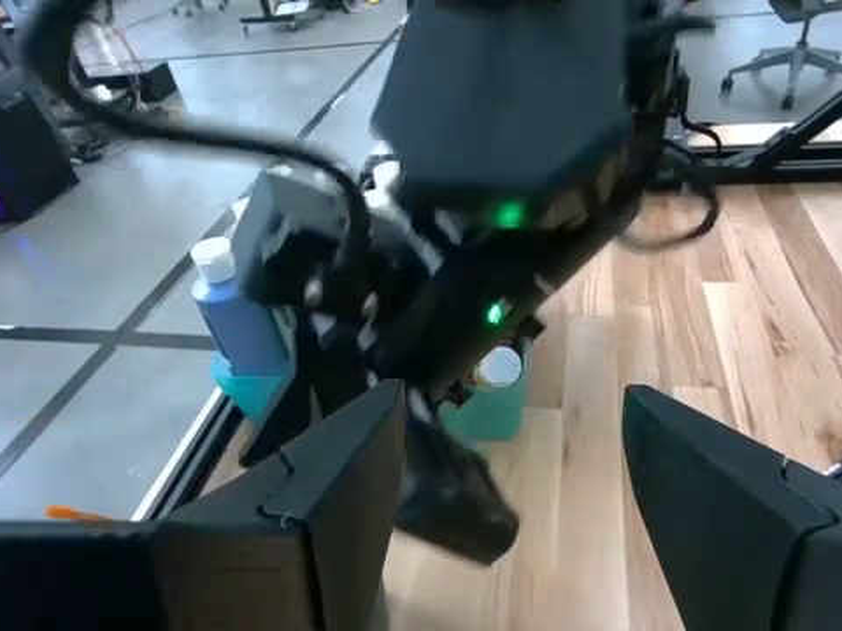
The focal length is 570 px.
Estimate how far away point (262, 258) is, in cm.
17.6
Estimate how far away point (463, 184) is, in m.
0.144
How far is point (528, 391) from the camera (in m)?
0.482
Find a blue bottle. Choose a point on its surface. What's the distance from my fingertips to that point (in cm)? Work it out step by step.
Where the fingertips would meet: at (519, 419), depth ≈ 11.0 cm
Blue bottle: at (242, 325), depth ≈ 41.5 cm
Ahead = object depth - fingertip depth = 41.5 - 11.0 = 30.5 cm
Right of the fingertips ≈ -17.4 cm
Down from the fingertips ≈ -1.5 cm
Total distance = √(ahead² + right² + down²) = √(30.5² + (-17.4)² + (-1.5)²) = 35.1 cm
